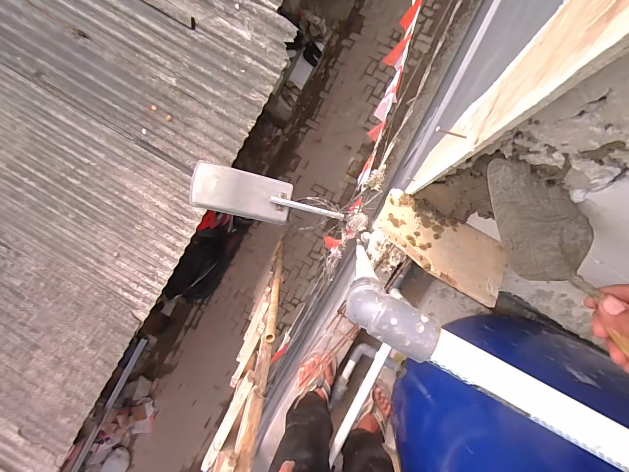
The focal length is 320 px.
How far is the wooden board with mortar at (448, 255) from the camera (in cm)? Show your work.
Edges: (380, 210), (503, 279)
True size ≈ 34.6 cm
Apparent size = sqrt((503 - 380)^2 + (279 - 210)^2) = 141 px
Distance from the camera = focal length * true size / apparent size = 320 * 34.6 / 141 = 78.5 cm
